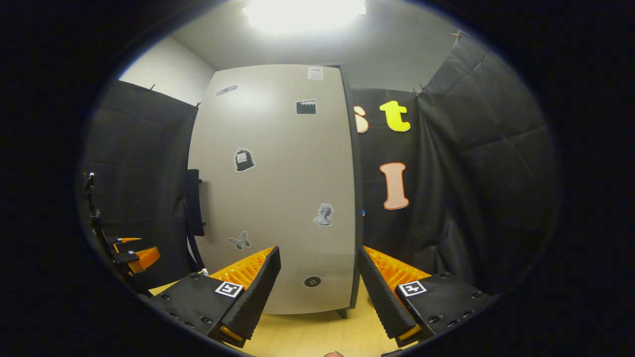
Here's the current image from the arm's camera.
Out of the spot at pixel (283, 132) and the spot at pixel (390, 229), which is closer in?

The spot at pixel (283, 132)

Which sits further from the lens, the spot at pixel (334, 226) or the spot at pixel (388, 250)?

The spot at pixel (388, 250)

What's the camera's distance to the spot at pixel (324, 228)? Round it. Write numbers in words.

Thirty-one centimetres

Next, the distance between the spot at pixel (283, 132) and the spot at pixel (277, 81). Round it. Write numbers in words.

Eighteen centimetres

